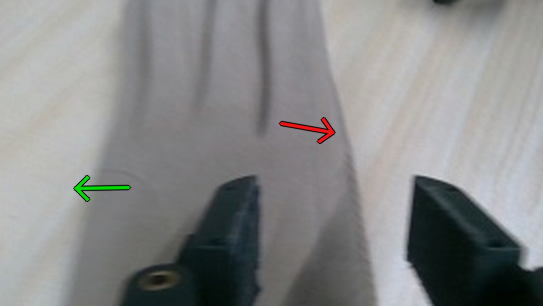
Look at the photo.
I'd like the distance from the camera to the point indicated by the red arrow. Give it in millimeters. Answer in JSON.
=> {"value_mm": 178}
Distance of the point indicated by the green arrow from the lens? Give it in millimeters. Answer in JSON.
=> {"value_mm": 159}
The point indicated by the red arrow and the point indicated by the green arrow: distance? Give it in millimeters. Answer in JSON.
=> {"value_mm": 102}
